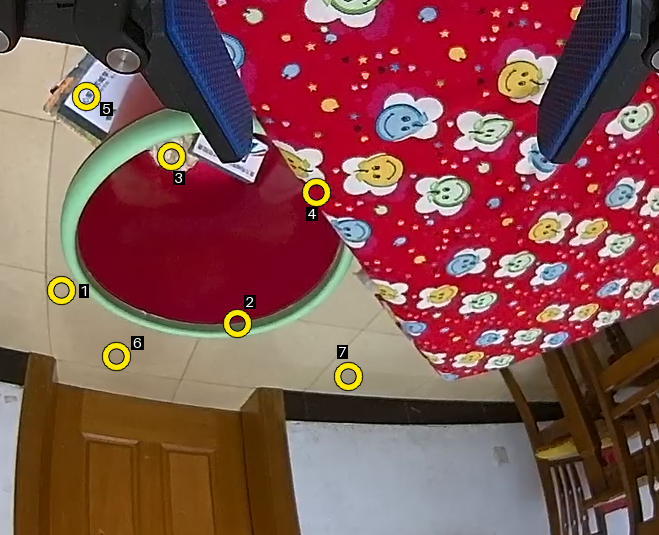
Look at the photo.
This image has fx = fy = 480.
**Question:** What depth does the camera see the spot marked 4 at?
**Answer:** about 302 mm

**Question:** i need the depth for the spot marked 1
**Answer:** about 1192 mm

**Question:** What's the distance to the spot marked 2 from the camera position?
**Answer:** about 461 mm

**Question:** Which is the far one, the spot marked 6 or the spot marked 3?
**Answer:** the spot marked 6

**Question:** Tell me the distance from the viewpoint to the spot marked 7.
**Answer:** about 1807 mm

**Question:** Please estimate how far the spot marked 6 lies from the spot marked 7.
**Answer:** about 866 mm

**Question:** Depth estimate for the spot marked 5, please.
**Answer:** about 487 mm

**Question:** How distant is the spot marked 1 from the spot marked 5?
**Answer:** about 883 mm

